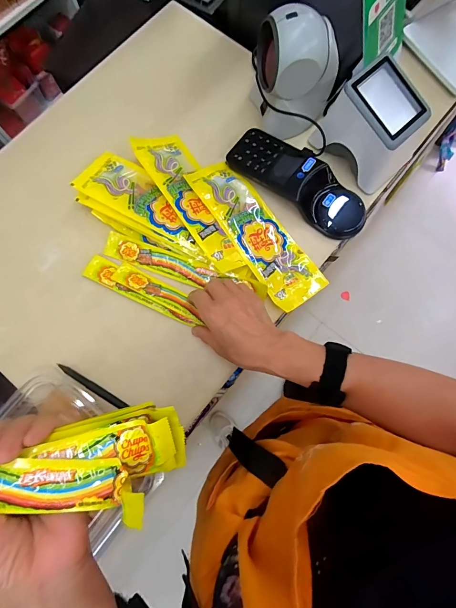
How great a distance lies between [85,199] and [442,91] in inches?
23.35

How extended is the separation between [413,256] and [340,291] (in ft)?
1.266

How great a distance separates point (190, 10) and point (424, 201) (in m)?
1.339

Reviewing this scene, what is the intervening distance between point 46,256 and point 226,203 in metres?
0.268

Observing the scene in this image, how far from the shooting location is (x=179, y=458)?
25.1cm

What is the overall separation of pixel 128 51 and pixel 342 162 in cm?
41.2

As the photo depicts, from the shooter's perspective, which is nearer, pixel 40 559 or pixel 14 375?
pixel 40 559

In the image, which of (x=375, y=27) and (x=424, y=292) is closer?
(x=375, y=27)

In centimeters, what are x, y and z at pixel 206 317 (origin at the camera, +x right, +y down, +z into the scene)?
(-2.5, 1.5, 37.5)

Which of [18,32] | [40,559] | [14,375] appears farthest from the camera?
[18,32]

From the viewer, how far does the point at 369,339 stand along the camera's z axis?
1.320m

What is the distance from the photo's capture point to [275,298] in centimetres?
44.2

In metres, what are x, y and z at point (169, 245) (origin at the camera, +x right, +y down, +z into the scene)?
(-0.082, -0.081, 0.457)

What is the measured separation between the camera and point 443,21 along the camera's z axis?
55.5cm

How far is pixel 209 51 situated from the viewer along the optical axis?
1.843 ft

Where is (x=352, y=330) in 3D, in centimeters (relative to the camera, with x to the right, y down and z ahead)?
(50.2, 10.9, 132.5)

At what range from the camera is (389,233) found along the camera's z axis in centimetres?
135.7

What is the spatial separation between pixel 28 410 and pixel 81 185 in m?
0.291

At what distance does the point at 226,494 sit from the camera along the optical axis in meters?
0.382

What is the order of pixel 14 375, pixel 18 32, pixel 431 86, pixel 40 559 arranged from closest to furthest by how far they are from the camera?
pixel 40 559
pixel 14 375
pixel 431 86
pixel 18 32

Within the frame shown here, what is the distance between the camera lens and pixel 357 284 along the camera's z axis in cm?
133.0

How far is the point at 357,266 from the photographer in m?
1.318

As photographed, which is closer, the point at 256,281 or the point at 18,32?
the point at 256,281
